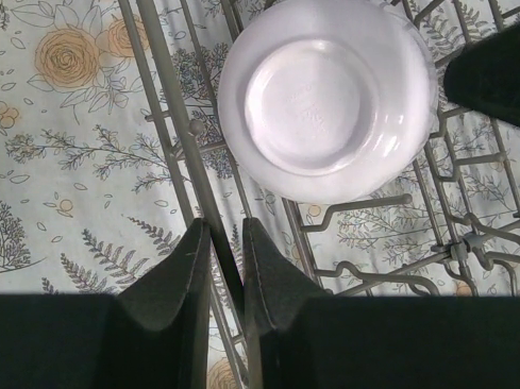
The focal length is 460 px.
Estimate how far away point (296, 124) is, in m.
0.200
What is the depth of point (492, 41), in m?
0.115
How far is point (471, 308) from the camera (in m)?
0.034
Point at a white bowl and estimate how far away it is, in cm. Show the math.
Position in the image: (326, 80)
Edge pixels: (219, 96), (435, 96)
Span in pixels = 435 - 219 = 216 px
Real span ≈ 9.7 cm
Depth = focal length × real span / span in pixels = 460 × 9.7 / 216 = 20.7 cm
